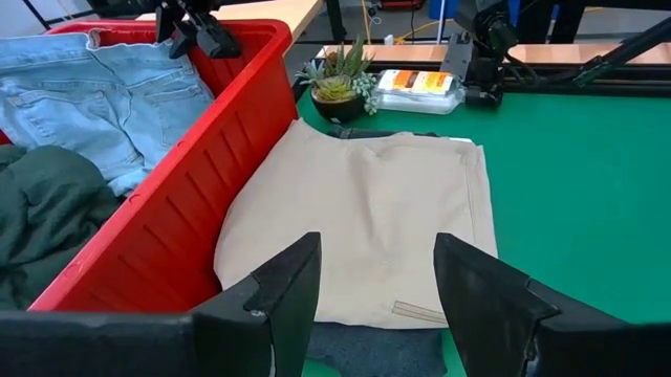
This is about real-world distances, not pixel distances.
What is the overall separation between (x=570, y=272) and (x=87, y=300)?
46.0 centimetres

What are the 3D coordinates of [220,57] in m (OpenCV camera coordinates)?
(-0.154, -0.176, 0.441)

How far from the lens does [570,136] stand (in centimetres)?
50.7

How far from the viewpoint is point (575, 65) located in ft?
1.968

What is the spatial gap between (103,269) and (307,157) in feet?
0.864

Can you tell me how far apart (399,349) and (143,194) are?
262 millimetres

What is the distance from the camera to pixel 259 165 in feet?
1.486

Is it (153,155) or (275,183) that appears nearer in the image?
(275,183)

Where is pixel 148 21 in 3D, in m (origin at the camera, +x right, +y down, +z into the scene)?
(-0.301, -0.270, 0.531)

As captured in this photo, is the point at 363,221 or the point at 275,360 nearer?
the point at 275,360

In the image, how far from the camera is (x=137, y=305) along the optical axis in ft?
0.935

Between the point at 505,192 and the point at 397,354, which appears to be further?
the point at 505,192

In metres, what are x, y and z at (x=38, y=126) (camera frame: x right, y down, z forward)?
(-0.456, -0.100, 0.510)

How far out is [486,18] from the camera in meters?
0.521

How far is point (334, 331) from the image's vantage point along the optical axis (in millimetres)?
324

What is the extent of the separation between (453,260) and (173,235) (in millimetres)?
289

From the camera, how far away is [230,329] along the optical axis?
44 mm

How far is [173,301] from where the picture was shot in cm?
32.8

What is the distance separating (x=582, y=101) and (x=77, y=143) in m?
0.826

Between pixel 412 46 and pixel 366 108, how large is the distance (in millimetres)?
256

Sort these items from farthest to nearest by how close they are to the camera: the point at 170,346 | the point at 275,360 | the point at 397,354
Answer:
1. the point at 397,354
2. the point at 275,360
3. the point at 170,346

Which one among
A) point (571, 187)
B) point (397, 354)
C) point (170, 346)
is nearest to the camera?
point (170, 346)

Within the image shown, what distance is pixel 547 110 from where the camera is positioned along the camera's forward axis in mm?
552
